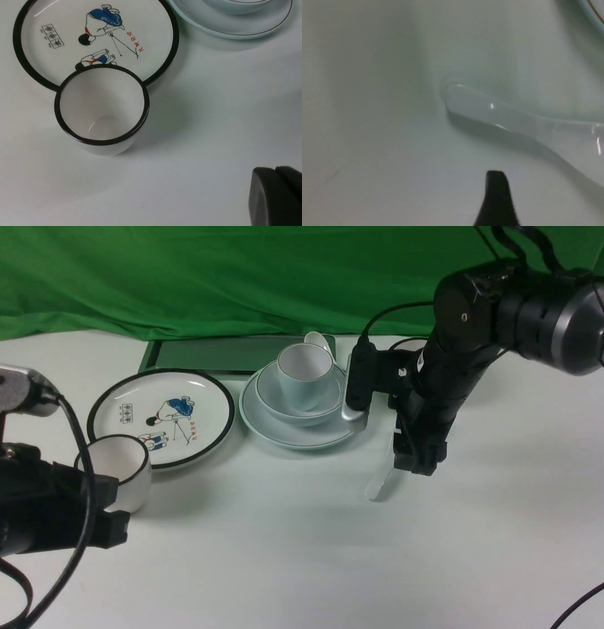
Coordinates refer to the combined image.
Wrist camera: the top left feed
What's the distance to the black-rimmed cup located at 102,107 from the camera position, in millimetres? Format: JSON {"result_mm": 291}
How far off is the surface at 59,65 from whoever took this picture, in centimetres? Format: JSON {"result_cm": 33.1}
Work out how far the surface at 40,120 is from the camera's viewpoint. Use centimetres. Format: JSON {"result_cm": 30.6}
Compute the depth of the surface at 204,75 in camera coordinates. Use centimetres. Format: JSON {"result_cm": 34.6}
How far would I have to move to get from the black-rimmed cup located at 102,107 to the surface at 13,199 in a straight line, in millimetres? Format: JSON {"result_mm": 118}
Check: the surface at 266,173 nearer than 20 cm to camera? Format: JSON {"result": true}
